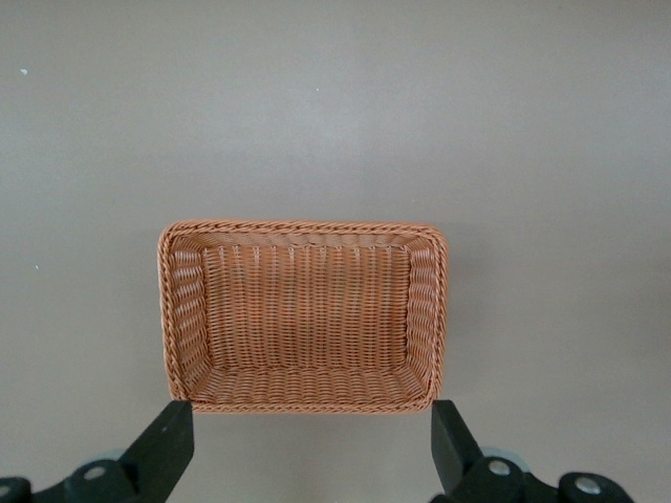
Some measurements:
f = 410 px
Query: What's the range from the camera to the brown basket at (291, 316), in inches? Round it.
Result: approx. 22 in
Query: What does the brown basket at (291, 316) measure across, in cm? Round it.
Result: approx. 24 cm
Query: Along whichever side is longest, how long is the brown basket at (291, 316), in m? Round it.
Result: approx. 0.34 m
